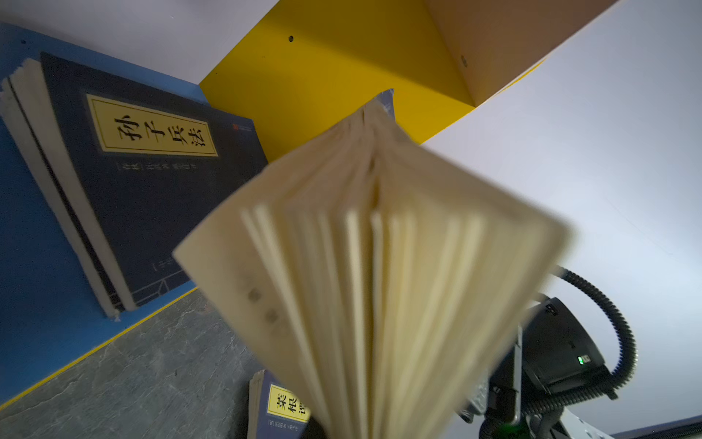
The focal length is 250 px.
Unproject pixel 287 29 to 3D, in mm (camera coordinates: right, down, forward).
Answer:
(-74, -189, 267)

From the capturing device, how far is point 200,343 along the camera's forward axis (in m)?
0.310

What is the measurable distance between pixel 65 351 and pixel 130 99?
145 mm

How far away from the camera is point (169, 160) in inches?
7.14

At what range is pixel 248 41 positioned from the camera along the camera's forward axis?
0.909ft

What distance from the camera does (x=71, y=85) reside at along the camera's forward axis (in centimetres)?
13.8

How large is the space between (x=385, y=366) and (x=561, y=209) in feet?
2.190

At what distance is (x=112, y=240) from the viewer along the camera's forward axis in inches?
5.36

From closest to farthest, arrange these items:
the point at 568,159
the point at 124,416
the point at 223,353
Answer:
the point at 124,416 → the point at 223,353 → the point at 568,159

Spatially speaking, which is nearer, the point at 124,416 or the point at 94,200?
the point at 94,200

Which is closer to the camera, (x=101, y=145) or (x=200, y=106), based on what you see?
(x=101, y=145)

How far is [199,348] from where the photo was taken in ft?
1.006

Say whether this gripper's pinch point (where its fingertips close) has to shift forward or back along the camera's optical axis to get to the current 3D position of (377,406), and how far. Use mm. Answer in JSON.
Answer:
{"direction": "back", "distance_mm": 32}

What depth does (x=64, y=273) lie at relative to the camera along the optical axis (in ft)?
0.435

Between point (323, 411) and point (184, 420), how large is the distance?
0.310m

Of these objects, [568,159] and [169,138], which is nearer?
[169,138]

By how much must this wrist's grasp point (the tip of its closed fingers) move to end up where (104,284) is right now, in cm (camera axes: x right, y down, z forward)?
(-13.8, -1.6, 4.1)

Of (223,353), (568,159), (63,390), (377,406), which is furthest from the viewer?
(568,159)

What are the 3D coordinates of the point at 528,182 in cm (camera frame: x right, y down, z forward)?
(38.7, -7.0, 55.3)

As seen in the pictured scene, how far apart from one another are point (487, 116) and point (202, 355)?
651mm

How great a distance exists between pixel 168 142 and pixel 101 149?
0.045m

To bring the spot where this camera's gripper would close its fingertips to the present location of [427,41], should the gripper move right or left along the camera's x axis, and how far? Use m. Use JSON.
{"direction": "right", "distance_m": 0.075}

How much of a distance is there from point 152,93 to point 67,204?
95 millimetres

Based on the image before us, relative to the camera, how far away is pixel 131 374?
0.802 feet

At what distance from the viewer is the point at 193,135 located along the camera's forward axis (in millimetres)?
210

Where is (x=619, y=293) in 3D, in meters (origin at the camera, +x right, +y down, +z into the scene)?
(0.601, 0.165, 0.560)

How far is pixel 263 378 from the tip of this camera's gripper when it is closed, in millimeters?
319
